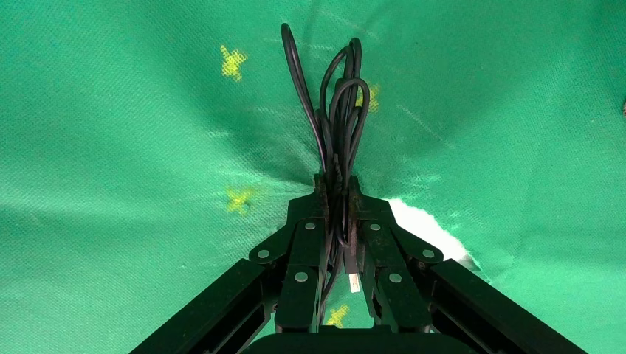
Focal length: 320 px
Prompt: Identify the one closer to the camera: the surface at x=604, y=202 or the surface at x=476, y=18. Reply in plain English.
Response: Going with the surface at x=476, y=18.

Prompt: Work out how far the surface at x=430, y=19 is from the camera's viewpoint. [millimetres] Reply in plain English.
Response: Around 145 millimeters.

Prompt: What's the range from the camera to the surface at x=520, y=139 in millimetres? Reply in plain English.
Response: Approximately 161 millimeters.

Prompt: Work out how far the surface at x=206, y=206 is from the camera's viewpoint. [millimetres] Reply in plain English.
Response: Around 162 millimeters.

